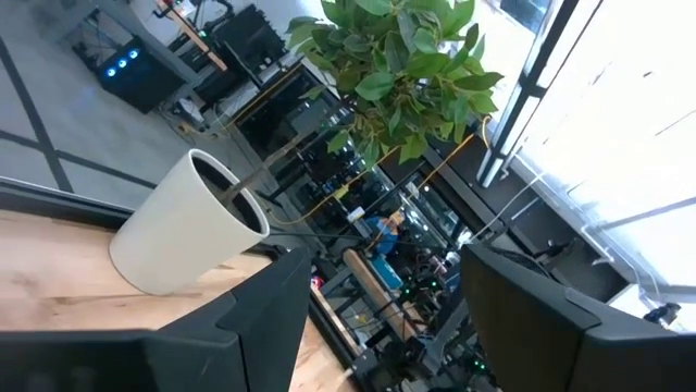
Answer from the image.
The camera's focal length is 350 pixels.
gripper to the white pot @ x=186, y=222: go left or go right?
Left
Determine the axial distance between the fingertips and the white pot @ x=186, y=222. (Unit: metres)
0.242 m
